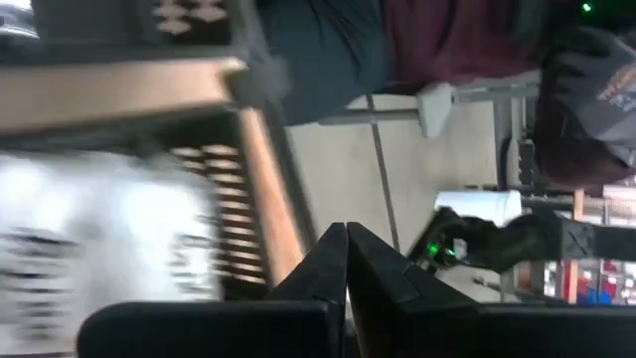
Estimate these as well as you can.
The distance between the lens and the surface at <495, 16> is 550 millimetres.
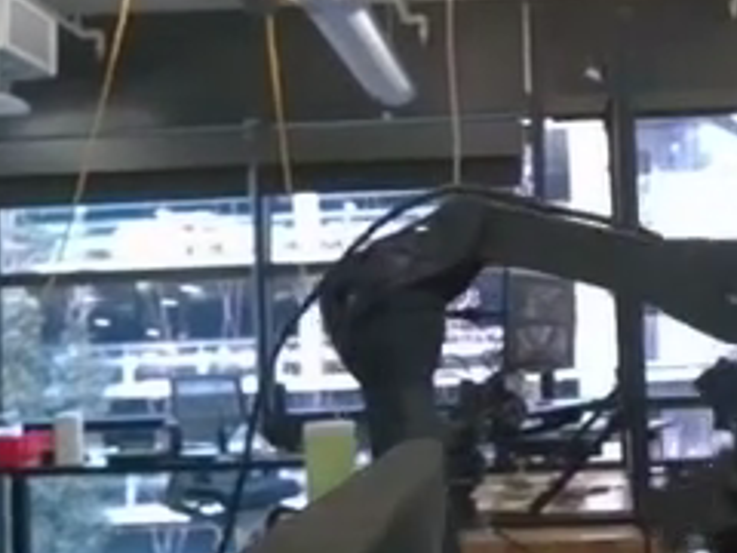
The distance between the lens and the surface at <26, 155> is 5175 millimetres.
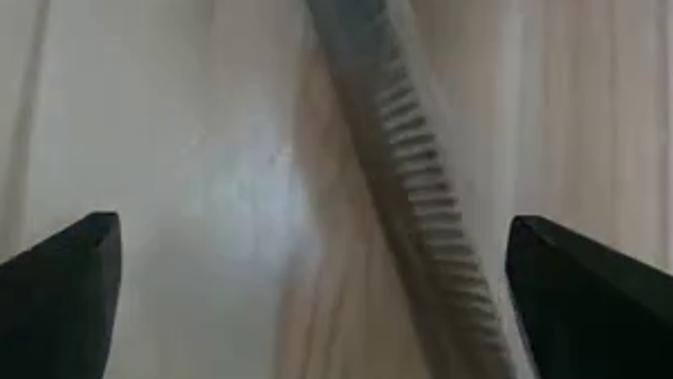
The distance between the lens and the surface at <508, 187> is 138 millimetres.
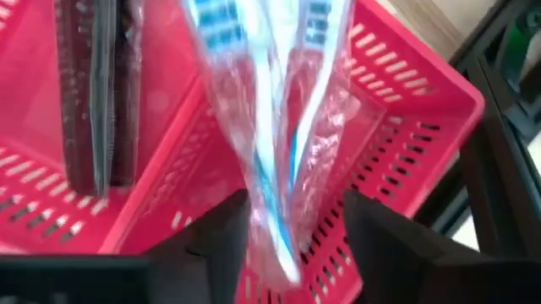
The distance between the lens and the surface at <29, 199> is 126 millimetres.
